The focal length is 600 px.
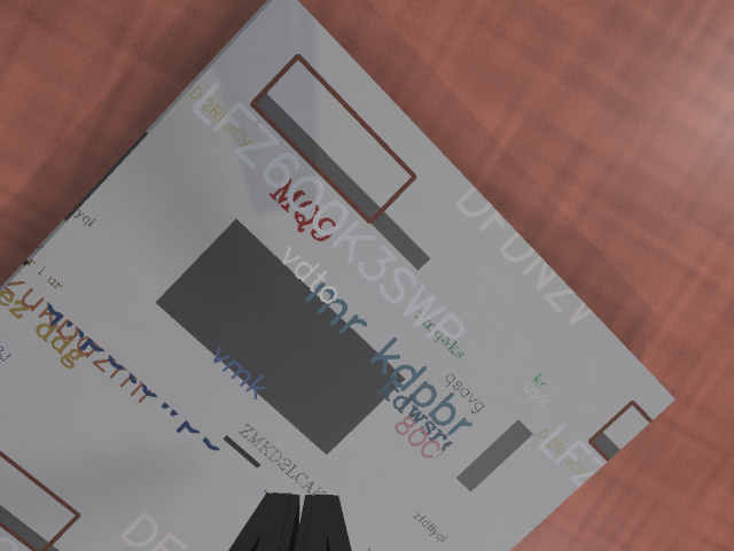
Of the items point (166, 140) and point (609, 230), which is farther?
point (609, 230)

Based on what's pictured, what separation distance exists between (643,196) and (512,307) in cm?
4.5

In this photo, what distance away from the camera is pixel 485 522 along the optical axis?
0.490 ft

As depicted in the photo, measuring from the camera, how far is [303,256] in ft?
0.441

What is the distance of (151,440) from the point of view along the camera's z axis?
0.460ft

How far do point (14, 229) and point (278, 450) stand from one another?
81 mm

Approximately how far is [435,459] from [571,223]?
0.221 feet

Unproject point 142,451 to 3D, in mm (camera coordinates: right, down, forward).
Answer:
(-53, 41, 141)

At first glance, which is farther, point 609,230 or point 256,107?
point 609,230

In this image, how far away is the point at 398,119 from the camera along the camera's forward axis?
0.130 meters

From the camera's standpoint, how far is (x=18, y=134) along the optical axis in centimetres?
13.7

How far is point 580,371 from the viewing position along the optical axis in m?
0.143

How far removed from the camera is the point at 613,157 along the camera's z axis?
146 millimetres

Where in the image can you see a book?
(297, 331)

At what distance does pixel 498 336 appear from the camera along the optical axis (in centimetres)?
14.1

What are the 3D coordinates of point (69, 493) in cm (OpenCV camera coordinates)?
(-7.0, 5.1, 14.1)
